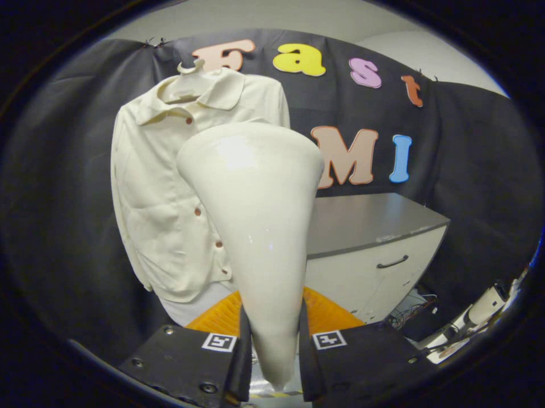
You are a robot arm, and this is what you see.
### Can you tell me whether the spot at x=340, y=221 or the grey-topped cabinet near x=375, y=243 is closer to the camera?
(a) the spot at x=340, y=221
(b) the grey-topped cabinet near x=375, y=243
b

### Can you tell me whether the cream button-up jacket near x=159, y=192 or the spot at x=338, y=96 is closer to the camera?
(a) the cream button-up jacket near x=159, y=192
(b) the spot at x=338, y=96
a

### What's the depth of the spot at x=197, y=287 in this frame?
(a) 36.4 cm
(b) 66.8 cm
a

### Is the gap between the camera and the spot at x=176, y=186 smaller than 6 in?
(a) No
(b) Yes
a

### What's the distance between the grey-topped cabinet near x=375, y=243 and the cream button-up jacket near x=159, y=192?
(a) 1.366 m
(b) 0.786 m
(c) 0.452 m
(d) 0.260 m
c

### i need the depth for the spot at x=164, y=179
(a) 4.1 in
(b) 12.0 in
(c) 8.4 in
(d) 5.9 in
b

